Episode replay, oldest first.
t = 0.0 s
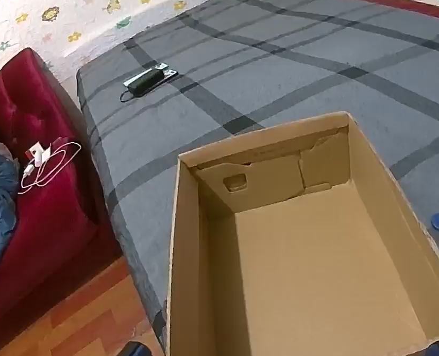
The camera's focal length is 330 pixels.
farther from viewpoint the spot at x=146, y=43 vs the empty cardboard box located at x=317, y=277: spot at x=146, y=43
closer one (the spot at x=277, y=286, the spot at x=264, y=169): spot at x=277, y=286
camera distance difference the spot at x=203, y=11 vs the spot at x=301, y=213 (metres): 1.123
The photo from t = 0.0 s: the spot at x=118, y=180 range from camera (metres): 0.646
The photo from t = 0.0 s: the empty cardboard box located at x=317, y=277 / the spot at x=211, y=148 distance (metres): 0.198
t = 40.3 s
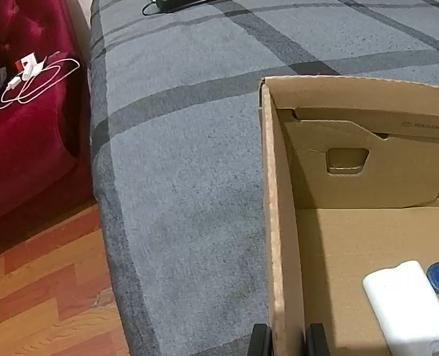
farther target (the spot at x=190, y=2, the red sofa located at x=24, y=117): red sofa located at x=24, y=117
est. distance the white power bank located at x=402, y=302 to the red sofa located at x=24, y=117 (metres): 1.068
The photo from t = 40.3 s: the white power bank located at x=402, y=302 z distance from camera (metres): 0.169
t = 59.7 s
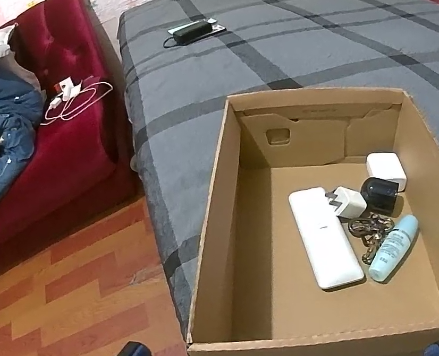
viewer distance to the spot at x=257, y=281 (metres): 0.318
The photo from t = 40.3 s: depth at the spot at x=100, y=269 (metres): 0.915
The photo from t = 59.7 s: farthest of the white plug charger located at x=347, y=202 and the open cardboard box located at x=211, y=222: white plug charger
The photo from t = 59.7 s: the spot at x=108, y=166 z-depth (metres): 1.169
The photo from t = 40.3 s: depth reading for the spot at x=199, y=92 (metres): 0.398
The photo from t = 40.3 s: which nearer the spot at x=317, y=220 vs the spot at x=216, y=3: spot at x=317, y=220
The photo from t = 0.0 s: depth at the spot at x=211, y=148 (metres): 0.401
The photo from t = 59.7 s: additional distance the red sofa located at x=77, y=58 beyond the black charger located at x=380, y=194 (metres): 1.115
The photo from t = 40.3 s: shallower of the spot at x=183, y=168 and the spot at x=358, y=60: spot at x=183, y=168
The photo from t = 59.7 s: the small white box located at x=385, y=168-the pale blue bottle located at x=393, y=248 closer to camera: pale blue bottle
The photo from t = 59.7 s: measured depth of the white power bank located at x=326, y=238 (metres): 0.316
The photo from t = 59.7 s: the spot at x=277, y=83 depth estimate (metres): 0.635
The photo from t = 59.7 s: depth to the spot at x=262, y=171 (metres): 0.443
